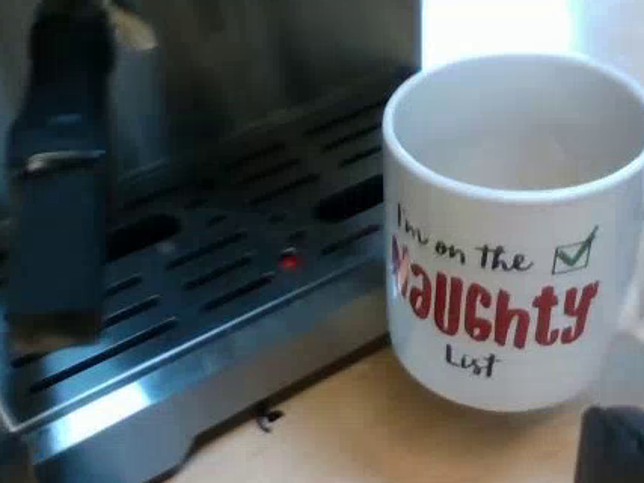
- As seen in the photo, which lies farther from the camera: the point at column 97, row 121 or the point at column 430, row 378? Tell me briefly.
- The point at column 430, row 378, I'd say.
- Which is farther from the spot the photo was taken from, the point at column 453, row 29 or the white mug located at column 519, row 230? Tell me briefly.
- The point at column 453, row 29 is further.
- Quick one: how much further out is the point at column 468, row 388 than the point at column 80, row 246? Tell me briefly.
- Close to 11.2 cm.
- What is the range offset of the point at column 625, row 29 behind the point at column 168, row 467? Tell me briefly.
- Depth difference is 31.3 cm.
